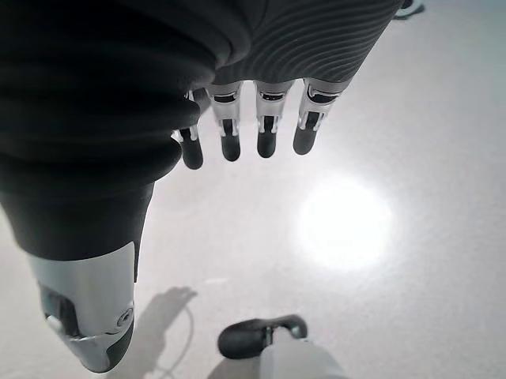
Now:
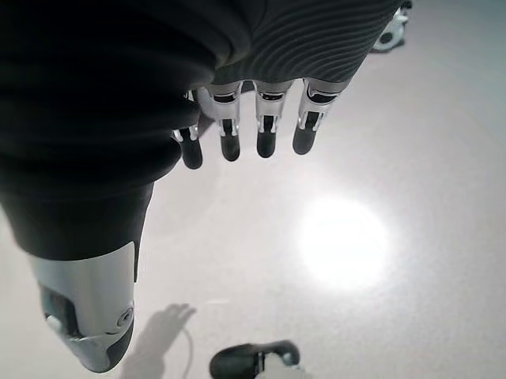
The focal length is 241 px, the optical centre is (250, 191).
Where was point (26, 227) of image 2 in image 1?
on the gripper
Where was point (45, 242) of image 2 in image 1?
on the gripper
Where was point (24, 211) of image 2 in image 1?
on the gripper
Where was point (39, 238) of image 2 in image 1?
on the gripper
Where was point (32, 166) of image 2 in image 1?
on the gripper
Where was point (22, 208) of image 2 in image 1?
on the gripper
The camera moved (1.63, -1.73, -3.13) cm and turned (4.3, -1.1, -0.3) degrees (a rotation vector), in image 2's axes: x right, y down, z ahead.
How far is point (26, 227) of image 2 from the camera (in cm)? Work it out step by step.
Same point in image 1: it moves with the camera, so can't triangulate
Depth by eye ~ 4.9 cm
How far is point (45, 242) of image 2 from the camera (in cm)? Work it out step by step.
Same point in image 1: it moves with the camera, so can't triangulate
Depth by eye ~ 5.1 cm
